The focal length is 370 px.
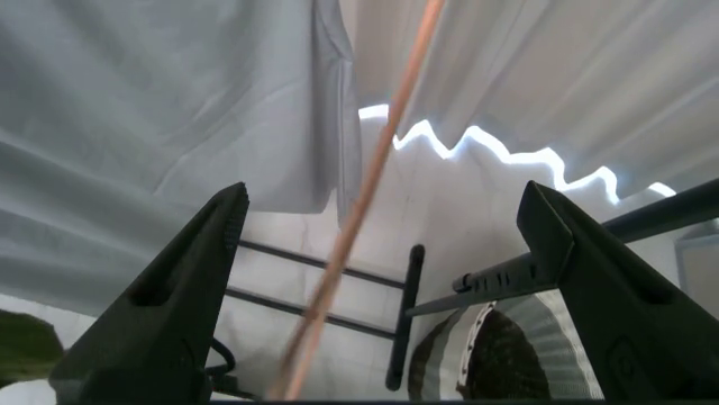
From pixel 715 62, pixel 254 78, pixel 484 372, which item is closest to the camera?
pixel 254 78

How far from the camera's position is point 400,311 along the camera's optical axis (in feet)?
3.46

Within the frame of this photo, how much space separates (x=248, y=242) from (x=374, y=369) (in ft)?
1.69

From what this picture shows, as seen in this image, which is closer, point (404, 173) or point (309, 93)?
point (309, 93)

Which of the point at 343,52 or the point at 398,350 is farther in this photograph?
the point at 398,350

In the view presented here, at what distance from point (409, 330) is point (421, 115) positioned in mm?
665

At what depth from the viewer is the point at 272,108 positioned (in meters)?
0.37

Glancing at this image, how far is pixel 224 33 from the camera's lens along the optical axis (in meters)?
0.28

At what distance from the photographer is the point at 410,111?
1119 mm

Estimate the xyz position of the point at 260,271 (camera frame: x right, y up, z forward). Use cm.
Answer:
(-28.6, -20.3, 105.3)

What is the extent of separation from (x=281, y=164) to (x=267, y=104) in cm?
10.6

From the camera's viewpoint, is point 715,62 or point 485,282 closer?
point 485,282

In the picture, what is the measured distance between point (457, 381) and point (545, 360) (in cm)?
42.6

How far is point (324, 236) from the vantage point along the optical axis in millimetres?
1105

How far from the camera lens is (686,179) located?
1.13 m

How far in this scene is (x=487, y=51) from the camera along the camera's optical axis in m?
0.86

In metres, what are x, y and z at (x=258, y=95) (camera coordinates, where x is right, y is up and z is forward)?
(-0.097, 0.104, 0.352)

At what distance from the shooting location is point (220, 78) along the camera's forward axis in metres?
0.32

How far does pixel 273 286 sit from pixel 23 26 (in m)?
0.91

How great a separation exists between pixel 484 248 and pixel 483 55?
0.58 m

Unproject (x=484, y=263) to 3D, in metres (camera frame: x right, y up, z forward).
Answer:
(0.398, -0.194, 1.131)

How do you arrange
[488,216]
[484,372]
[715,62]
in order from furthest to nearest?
[488,216]
[484,372]
[715,62]

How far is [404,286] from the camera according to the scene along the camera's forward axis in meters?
1.07
